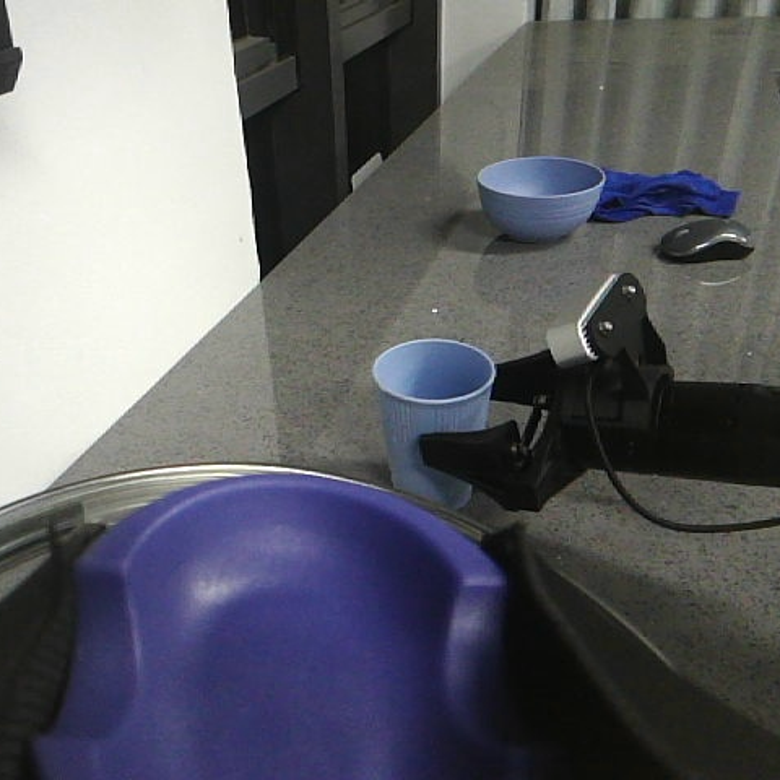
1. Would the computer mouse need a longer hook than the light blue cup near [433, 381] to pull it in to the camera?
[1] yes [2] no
1
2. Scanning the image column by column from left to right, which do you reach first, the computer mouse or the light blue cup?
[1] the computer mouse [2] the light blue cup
2
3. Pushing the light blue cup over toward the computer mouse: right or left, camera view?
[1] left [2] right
2
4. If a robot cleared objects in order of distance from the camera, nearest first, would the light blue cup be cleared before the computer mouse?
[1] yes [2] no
1
